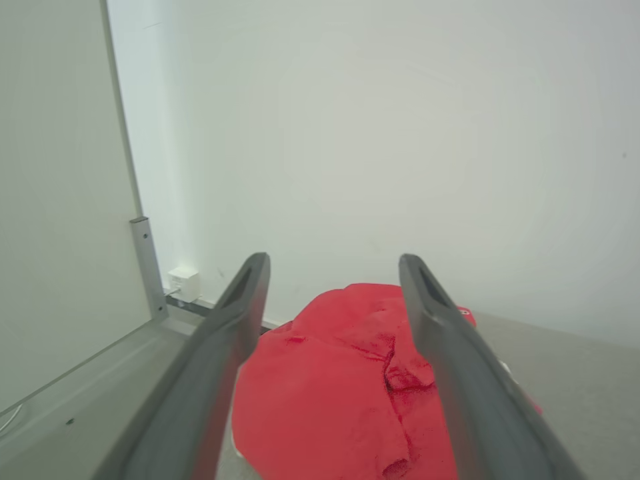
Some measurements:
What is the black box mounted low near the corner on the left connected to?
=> The small box low near the corner is white, not black, and a thin wire appears to be attached to it.
Q: distance between the garment at (335, 387) and the pale partition panel at (1, 200) (cm)? Roughly is fine. Format: JSON
=> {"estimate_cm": 71}
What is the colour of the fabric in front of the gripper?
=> Red.
Checking: how far is the garment at (335, 387) from my camera right now (cm)? Roughly is fine. Format: JSON
=> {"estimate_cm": 28}
In this picture, how far from the camera is point (405, 170) (cm)? Roughly is fine. Format: JSON
=> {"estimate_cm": 64}
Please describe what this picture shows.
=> Two dark gripper fingers extend towards a crumpled piece of red fabric lying on a grey surface, with pale walls or panels behind and to the left.
